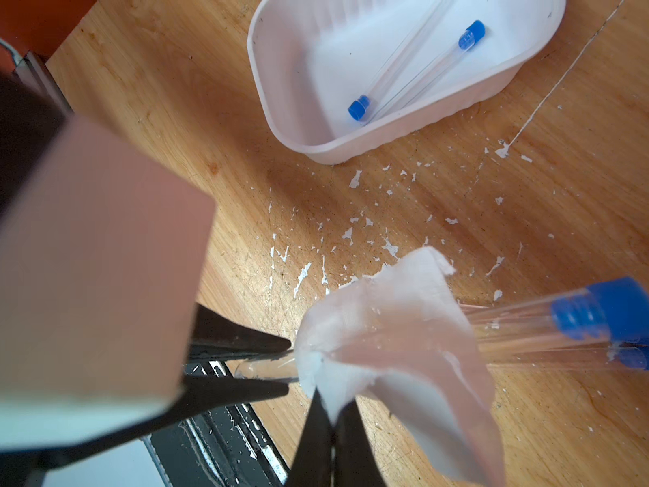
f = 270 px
the spot at x=407, y=98 depth from viewpoint (inches) = 11
the spot at x=212, y=29 depth from viewpoint (inches) = 14
the spot at x=162, y=29 depth from viewpoint (inches) = 15
the spot at x=429, y=36 depth from viewpoint (inches) = 11
the spot at x=242, y=146 depth from viewpoint (inches) = 13
the spot at x=423, y=54 depth from viewpoint (inches) = 11
camera depth of the spot at x=639, y=372 (inches) = 8
